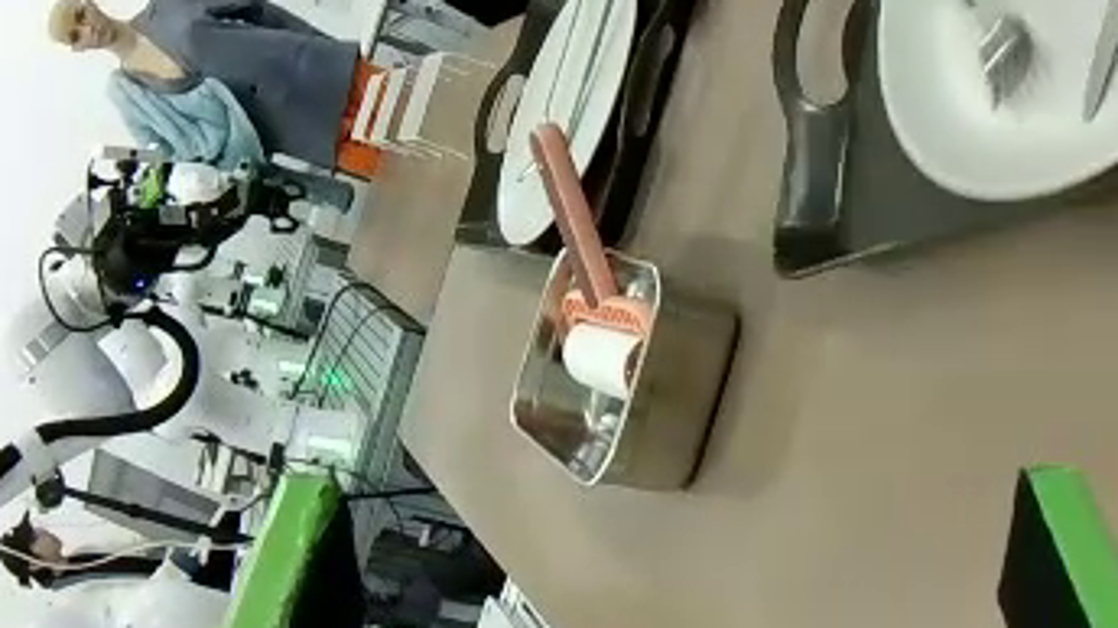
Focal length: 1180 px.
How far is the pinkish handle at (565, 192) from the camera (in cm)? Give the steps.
Actual span ~ 10.6 cm
Edges: (543, 125), (602, 301)
Span in the image = sqrt((602 - 543)**2 + (301 - 125)**2) = 186 px
Distance = focal length * actual span / span in the image = 1180 * 10.6 / 186 = 67.2 cm
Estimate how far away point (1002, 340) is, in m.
0.446
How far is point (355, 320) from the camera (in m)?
2.639
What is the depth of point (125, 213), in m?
1.085
